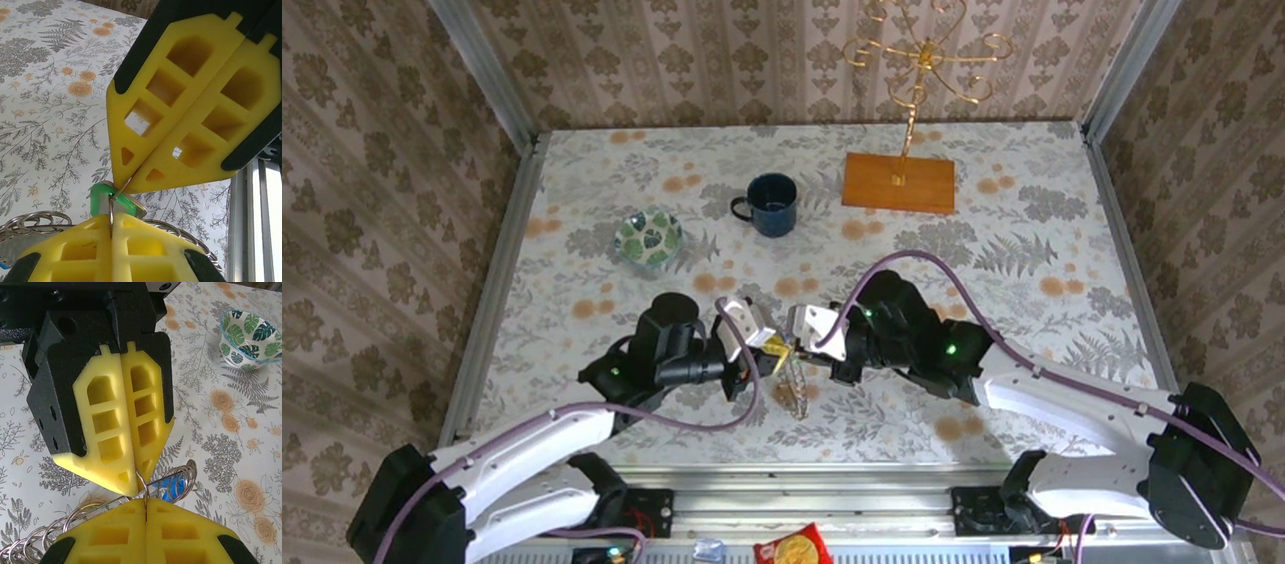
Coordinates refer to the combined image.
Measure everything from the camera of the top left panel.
How far are the tips of the gripper jaws from the green key @ x=105, y=195 (metres)? Just the number. -> 0.013
